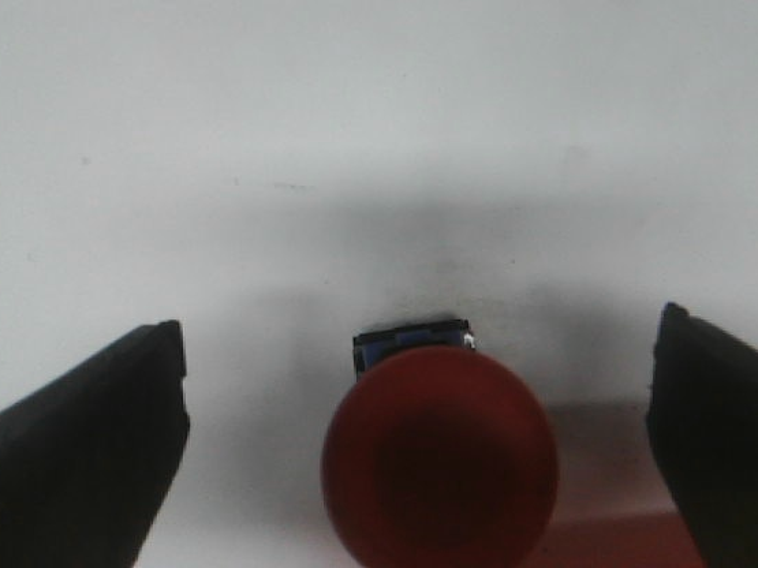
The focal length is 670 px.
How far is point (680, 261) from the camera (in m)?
0.20
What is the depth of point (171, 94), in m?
0.19
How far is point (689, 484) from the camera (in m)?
0.10
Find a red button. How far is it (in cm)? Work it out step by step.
Location: (441, 473)
Opposite edges: (324, 456), (555, 456)
Size in the image = 555 − 324 = 231 px
Real size ≈ 3.9 cm
Depth = focal length × real size ÷ size in the image = 670 × 3.9 ÷ 231 = 11.3 cm
